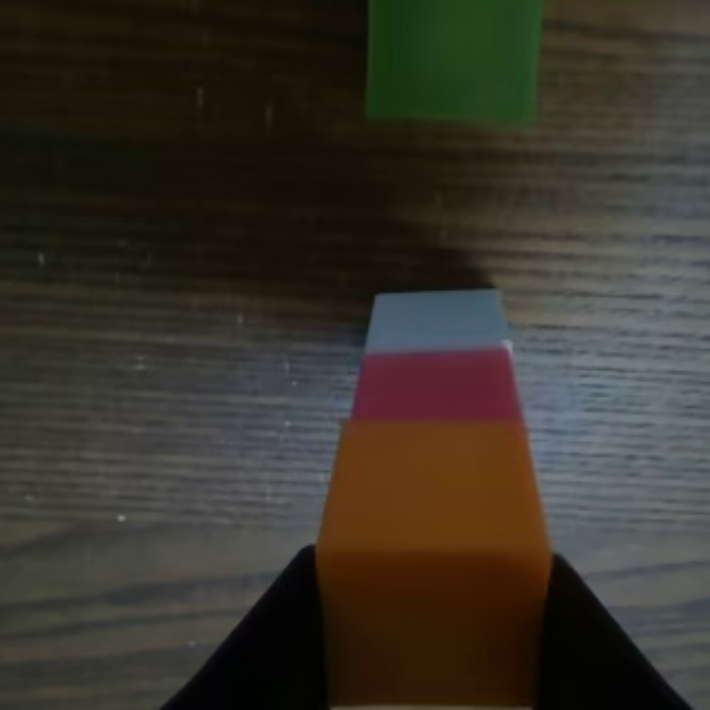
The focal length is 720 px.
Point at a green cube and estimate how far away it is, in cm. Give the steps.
Pixel: (458, 29)
Edge pixels: (370, 22), (543, 30)
Span in the image = sqrt((543 - 370)^2 + (30 - 22)^2) = 173 px
True span ≈ 2.5 cm
Depth = focal length * true span / span in the image = 720 * 2.5 / 173 = 10.4 cm
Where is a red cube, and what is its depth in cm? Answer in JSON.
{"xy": [438, 382], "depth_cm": 11.1}
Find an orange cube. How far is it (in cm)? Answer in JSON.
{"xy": [433, 487], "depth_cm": 8.7}
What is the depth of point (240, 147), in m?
0.14
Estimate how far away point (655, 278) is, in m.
0.15
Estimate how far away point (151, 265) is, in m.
0.15
